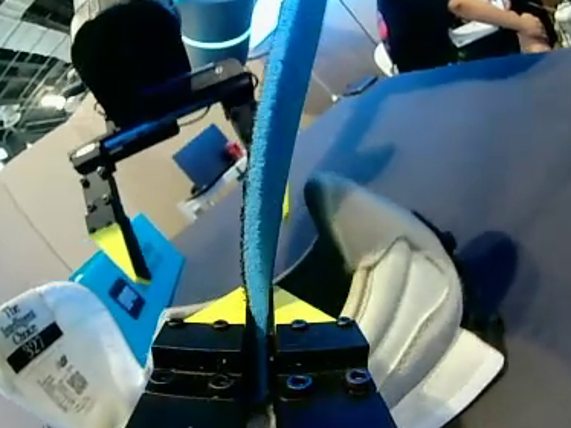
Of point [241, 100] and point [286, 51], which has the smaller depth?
point [286, 51]
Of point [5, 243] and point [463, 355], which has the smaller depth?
point [463, 355]
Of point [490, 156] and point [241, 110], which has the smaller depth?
point [241, 110]
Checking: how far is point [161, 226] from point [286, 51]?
about 2.635 m
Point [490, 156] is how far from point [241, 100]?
about 0.221 m
